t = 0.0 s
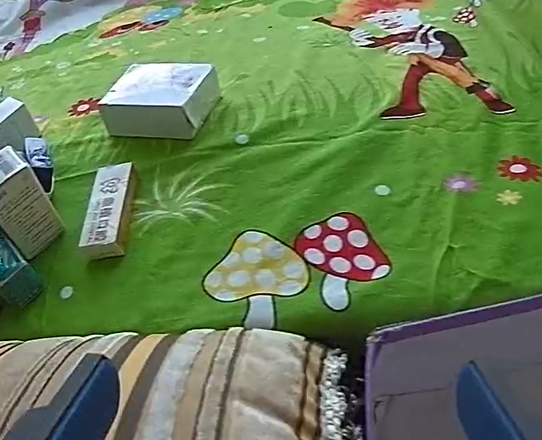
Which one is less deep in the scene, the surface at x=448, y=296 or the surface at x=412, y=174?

surface at x=448, y=296

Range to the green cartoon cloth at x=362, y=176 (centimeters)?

34.4

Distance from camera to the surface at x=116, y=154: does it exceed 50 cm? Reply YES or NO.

NO

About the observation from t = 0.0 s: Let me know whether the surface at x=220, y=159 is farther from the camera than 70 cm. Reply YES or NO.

NO

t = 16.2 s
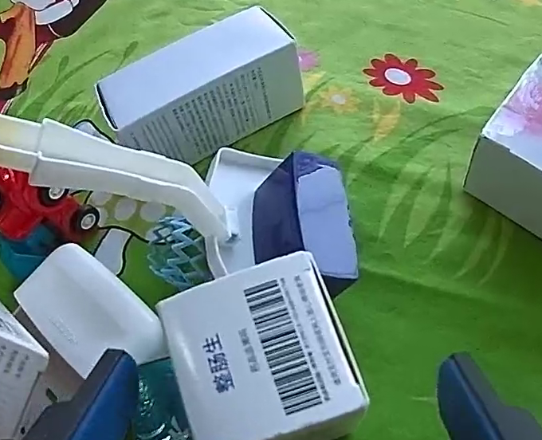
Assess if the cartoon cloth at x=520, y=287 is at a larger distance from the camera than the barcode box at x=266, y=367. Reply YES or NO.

YES

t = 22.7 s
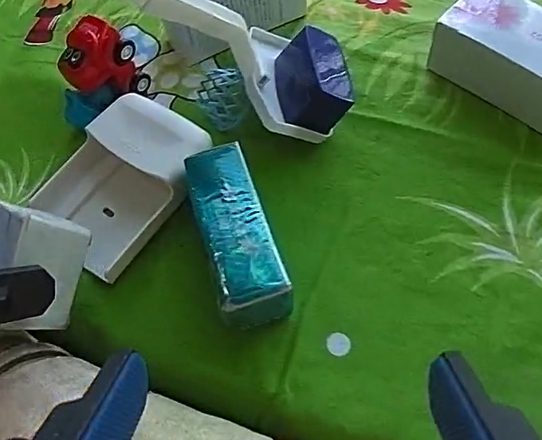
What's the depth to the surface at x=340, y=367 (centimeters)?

18.9

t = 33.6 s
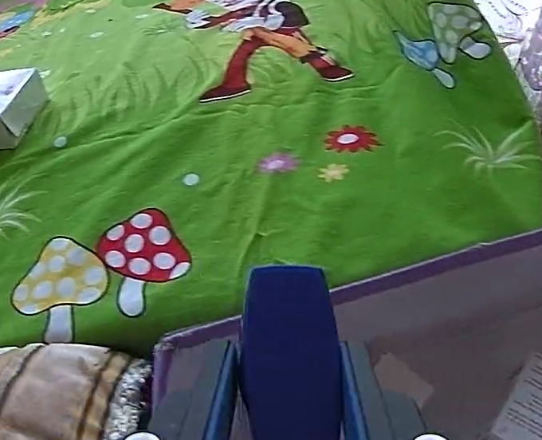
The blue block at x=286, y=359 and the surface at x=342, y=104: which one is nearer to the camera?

blue block at x=286, y=359

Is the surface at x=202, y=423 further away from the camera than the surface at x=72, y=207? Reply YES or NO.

NO

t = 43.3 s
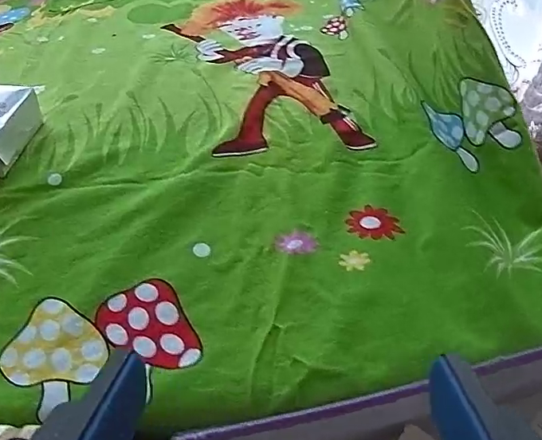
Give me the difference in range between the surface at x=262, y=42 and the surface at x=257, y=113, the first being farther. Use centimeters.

7.1

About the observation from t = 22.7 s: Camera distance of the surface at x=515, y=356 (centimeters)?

18.3

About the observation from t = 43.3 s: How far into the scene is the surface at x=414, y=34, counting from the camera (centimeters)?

39.0

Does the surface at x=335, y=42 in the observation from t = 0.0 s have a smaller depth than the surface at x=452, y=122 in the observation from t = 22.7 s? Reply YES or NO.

NO

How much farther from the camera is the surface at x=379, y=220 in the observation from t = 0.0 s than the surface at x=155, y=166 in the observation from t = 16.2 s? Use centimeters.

18.0

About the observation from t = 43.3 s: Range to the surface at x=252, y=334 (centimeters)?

25.3

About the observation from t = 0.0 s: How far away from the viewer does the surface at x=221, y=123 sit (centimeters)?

40.4

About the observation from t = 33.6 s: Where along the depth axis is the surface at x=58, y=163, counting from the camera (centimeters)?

33.3

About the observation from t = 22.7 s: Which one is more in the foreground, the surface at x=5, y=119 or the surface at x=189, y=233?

surface at x=189, y=233

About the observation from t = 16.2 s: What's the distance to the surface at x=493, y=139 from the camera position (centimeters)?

16.6

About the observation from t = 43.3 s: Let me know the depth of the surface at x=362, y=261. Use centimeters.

28.4

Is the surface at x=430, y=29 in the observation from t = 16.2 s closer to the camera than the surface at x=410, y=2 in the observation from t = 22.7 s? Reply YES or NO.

YES

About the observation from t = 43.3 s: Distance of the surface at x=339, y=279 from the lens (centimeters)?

27.6

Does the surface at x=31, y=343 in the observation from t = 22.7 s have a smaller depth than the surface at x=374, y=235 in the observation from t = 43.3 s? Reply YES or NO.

YES

